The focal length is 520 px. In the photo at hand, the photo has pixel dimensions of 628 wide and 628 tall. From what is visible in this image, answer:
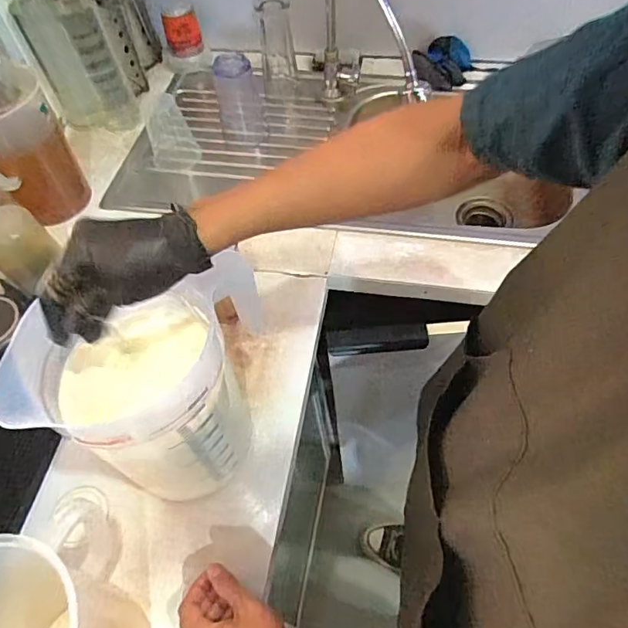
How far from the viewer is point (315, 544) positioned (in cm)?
140.4

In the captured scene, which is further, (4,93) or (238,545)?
(4,93)

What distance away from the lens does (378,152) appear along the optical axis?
0.405 metres

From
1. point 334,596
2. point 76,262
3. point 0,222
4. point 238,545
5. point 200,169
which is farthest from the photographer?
point 334,596

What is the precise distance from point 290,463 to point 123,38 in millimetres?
832

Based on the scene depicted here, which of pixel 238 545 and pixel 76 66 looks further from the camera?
pixel 76 66

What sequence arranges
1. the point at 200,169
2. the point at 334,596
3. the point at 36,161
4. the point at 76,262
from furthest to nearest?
the point at 334,596
the point at 200,169
the point at 36,161
the point at 76,262

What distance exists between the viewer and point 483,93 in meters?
0.363

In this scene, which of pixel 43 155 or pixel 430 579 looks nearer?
pixel 430 579

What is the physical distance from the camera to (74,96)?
3.298ft

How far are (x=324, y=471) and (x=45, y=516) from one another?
97.0 cm

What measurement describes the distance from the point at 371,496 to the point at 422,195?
47.12 inches

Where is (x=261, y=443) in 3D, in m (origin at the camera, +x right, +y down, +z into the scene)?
(-0.063, 0.157, 0.657)

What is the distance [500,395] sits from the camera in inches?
14.81

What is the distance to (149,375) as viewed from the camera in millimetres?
552

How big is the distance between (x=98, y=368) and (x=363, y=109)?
2.439ft

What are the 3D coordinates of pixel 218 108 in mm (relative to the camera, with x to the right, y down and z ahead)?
(-187, -414, 1021)

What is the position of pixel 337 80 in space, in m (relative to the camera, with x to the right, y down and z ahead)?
(0.049, -0.461, 0.991)

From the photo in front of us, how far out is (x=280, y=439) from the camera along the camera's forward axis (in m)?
0.664

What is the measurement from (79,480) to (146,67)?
82.4 centimetres

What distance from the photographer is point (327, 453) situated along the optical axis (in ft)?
4.937

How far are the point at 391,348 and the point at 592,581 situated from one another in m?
0.535

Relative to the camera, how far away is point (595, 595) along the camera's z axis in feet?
0.814
